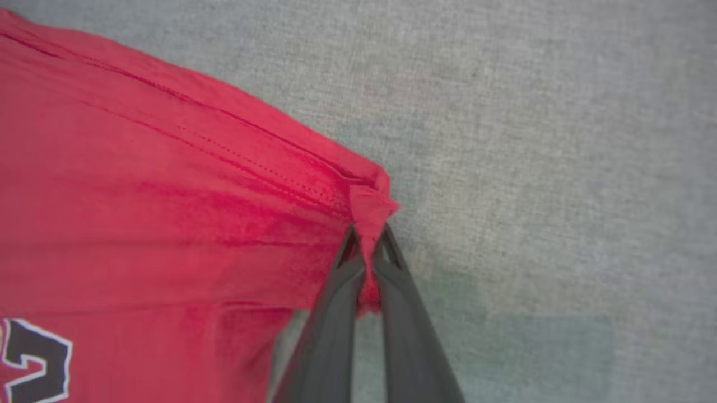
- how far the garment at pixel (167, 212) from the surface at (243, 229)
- 3.5 cm
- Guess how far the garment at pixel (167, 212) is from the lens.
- 11.8 cm
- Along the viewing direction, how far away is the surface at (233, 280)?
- 11.5 cm
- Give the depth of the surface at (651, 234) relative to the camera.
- 10.3 cm
